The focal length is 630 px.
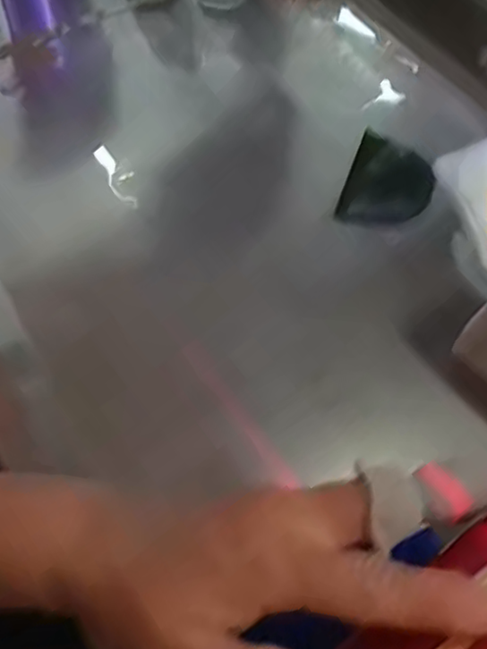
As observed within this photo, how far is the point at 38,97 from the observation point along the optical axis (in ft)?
1.875

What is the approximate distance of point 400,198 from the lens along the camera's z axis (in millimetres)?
451

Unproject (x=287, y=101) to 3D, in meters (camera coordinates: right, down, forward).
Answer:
(0.049, -0.247, 0.682)

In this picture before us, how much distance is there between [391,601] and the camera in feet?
0.667

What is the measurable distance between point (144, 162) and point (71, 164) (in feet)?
0.269

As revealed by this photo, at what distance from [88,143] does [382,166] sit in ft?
1.111

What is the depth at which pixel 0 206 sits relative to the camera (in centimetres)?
67.1

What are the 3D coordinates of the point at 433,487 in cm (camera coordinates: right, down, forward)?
(7.1, 6.1, 24.2)

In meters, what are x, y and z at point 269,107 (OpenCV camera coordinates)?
(0.029, -0.241, 0.687)

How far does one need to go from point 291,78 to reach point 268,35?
0.204 feet

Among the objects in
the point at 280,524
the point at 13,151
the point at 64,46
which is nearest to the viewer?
the point at 280,524

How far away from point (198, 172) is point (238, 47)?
15.9 cm

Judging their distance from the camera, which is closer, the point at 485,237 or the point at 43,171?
the point at 485,237

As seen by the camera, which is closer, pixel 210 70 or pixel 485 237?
pixel 485 237

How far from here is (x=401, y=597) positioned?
0.202 meters

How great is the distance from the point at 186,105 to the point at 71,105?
12.3 cm

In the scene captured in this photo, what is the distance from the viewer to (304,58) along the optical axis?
63.8cm

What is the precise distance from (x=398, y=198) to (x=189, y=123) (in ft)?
1.032

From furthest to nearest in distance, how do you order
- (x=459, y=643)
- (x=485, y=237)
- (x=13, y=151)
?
(x=13, y=151), (x=485, y=237), (x=459, y=643)

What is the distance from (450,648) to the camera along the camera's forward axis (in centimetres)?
20.2

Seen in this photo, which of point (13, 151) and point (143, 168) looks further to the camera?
point (143, 168)

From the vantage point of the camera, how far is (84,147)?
0.654m

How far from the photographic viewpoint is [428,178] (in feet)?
1.469
